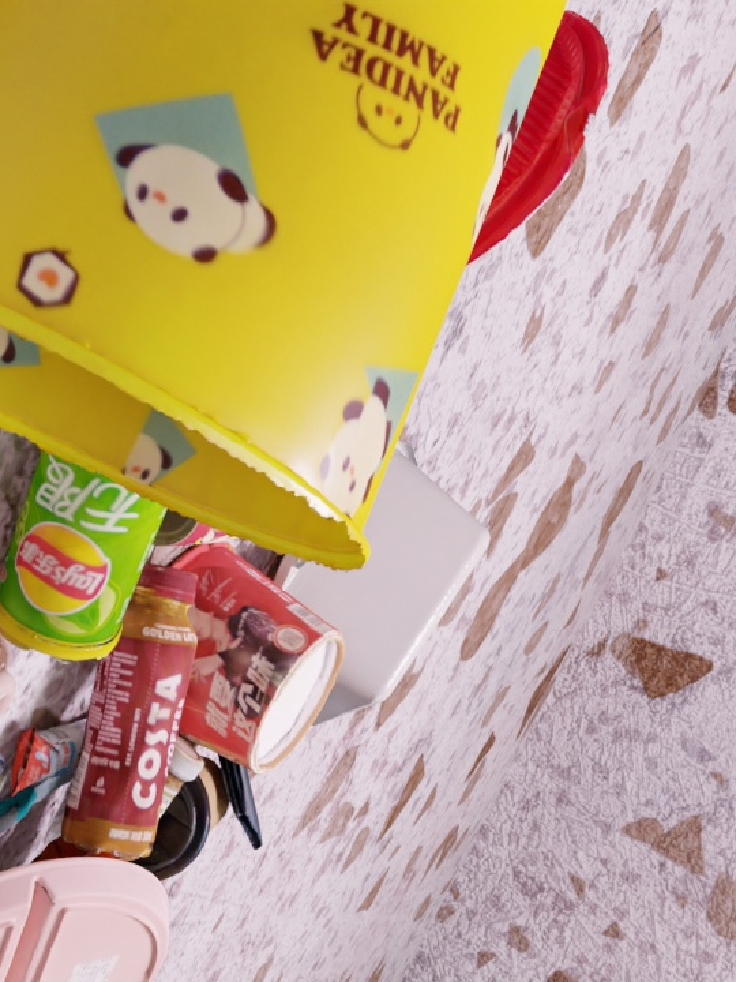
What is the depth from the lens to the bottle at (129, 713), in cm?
76.5
